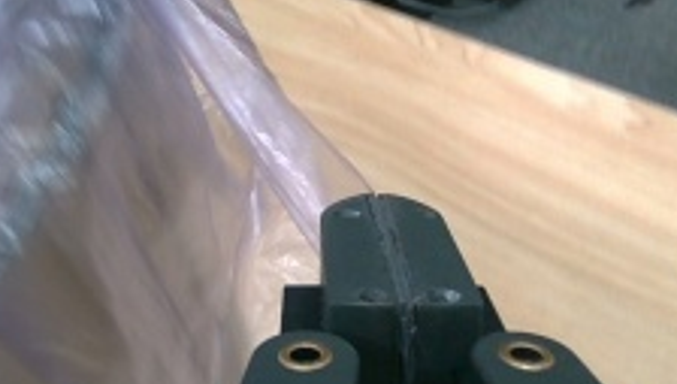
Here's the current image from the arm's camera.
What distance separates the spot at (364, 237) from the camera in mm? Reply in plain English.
Roughly 98 mm from the viewpoint.
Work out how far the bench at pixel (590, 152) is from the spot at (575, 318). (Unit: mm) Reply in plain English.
About 119 mm, straight-line.
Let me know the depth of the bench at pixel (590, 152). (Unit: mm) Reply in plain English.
The depth is 398 mm.
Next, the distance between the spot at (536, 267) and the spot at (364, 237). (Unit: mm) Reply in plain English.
The distance is about 272 mm.
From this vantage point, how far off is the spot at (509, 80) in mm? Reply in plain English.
I'd estimate 458 mm.
